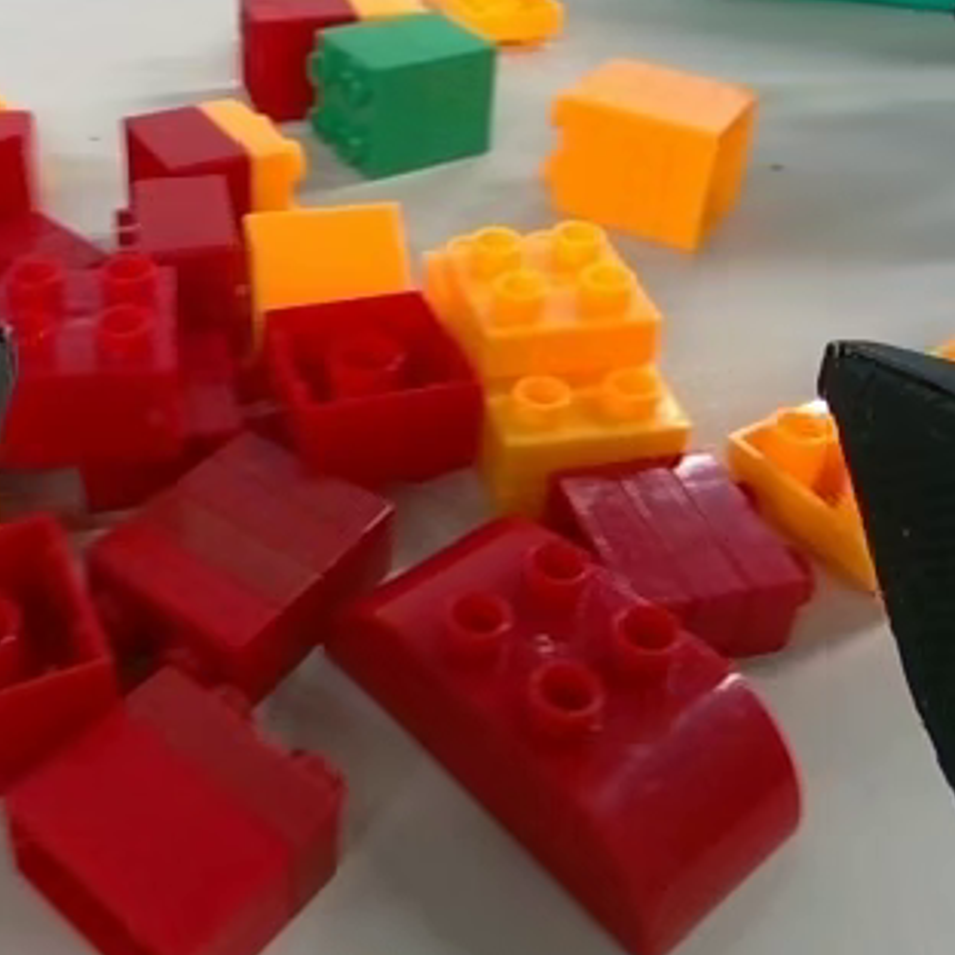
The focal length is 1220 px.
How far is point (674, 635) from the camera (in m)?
0.161
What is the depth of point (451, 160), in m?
0.341
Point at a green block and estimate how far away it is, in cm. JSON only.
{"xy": [402, 84], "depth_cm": 32.0}
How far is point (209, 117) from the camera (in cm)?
28.5
